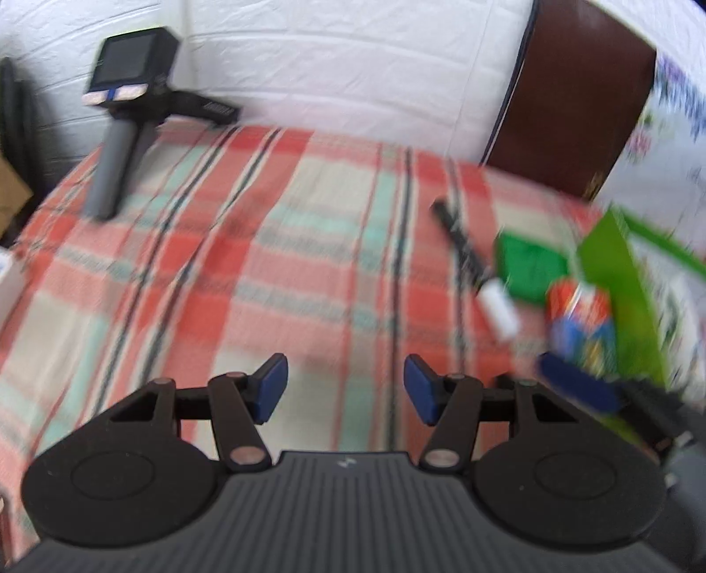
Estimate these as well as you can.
**Question:** Camera distance of the spot at (585, 243) in m? Round it. Just the number.
**Answer:** 0.26

**Question:** How far would I have to move to get from the spot at (149, 240) to the flat green box at (530, 269) in a straight line in m? Round it. Just the number.
**Answer:** 0.30

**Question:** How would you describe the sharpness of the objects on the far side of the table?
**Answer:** Soft and somewhat blurry.

**Question:** Which sits closer to the camera, the point at (583, 326) or the flat green box at (530, 269), in this frame?
**Answer:** point at (583, 326)

**Question:** I want to know how far the point at (618, 282) is from the camera. (in m) Round it. Just the number.
**Answer:** 0.20

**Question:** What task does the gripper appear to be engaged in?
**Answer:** The open, empty gripper appears to be positioned over a table of assorted objects, possibly in preparation for picking one up.

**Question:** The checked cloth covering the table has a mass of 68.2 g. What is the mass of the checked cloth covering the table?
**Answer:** The mass of the checked cloth is 68.2 g.

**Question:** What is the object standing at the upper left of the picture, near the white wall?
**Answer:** It is a grey and black hand-held device with a dark, screen-like panel at its top.

